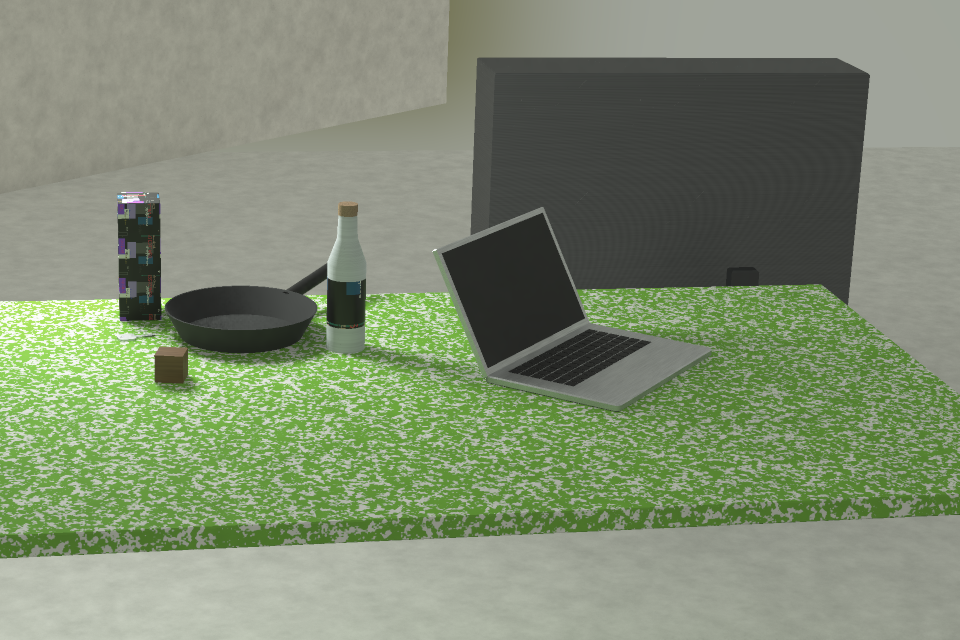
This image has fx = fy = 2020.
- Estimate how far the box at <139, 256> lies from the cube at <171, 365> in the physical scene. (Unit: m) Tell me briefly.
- That's roughly 0.32 meters.
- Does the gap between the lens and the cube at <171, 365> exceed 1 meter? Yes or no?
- yes
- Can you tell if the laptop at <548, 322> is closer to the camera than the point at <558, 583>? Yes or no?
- yes
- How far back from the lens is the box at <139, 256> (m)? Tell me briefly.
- It's roughly 3.22 meters from the lens.
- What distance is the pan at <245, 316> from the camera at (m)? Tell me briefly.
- I'd say 3.28 meters.
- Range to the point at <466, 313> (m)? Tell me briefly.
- The camera is 3.02 meters from the point at <466, 313>.
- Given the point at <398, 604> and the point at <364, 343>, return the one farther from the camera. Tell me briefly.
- the point at <398, 604>
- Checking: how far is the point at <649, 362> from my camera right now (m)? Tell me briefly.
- That's 3.10 meters.
